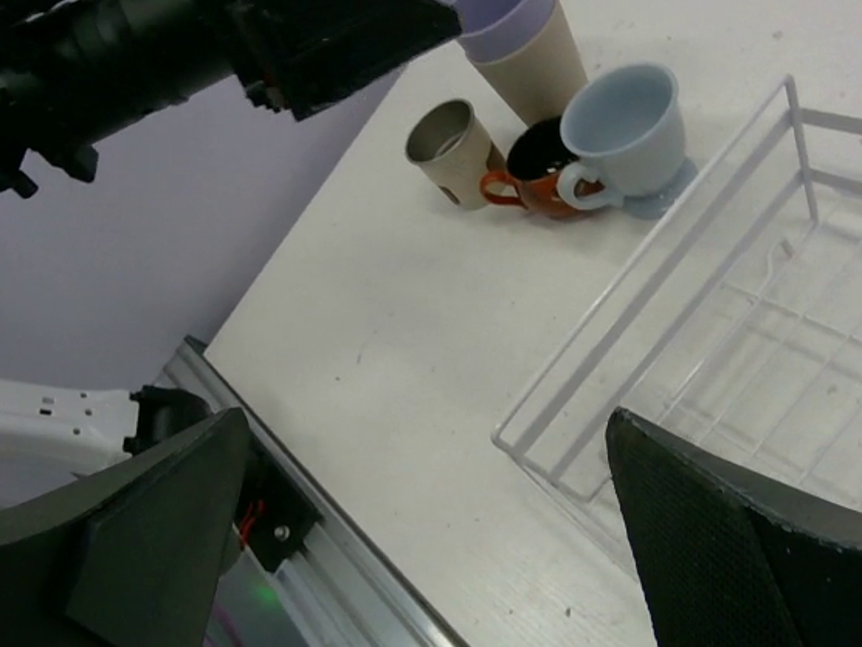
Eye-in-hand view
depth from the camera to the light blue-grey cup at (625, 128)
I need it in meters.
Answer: 0.475 m
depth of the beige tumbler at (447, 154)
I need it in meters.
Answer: 0.550 m
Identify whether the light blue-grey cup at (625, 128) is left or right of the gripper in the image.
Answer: right
